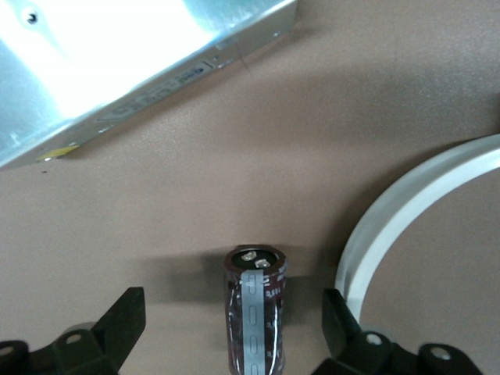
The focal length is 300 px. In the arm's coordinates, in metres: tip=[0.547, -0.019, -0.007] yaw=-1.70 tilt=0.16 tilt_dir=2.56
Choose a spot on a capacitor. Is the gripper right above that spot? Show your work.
Capacitor: at (256, 312)
Spot straight below the gripper: (233, 305)
Gap right in the picture ≈ 0.014 m
Gap up in the picture ≈ 0.016 m, after correcting for the viewing angle (in raw pixels, the point is below the landing spot)
Picture right, in the arm's axes = (cos(yaw), sin(yaw)) = (cos(-1.70), sin(-1.70)) = (-0.129, -0.992)
Picture up, in the arm's axes = (-sin(yaw), cos(yaw)) = (0.992, -0.129)
Move = gap right · picture right + gap up · picture up = 0.014 · (-0.129, -0.992) + 0.016 · (0.992, -0.129) = (0.014, -0.016) m
Goal = tip + move = (0.547, -0.019) + (0.014, -0.016) = (0.561, -0.035) m
Distance to move = √(0.014² + (-0.016)²) = 0.021 m
Lined up (within 0.02 m)? 0.021 ≥ 0.02, so no
